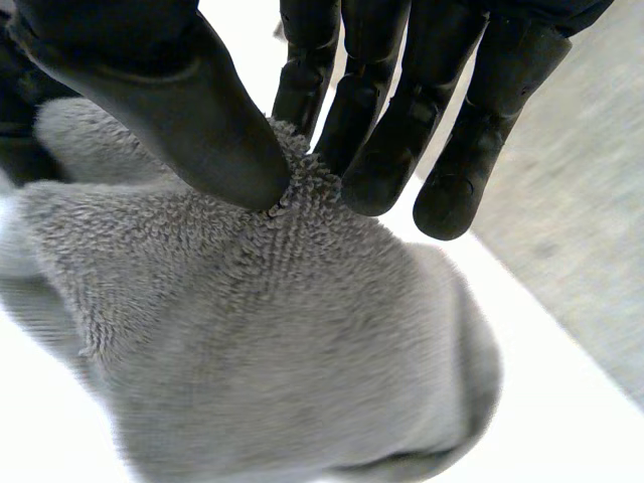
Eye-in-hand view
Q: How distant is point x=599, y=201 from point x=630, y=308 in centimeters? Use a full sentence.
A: The direct distance between point x=630, y=308 and point x=599, y=201 works out to 15.8 centimeters.
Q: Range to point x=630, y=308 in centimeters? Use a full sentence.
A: The distance from the camera to point x=630, y=308 is 56.0 centimeters.
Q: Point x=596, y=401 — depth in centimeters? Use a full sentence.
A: The range from the camera to point x=596, y=401 is 51.3 centimeters.
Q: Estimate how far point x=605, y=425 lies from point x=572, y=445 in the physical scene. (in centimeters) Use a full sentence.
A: The Euclidean distance from point x=572, y=445 to point x=605, y=425 measures 10.3 centimeters.
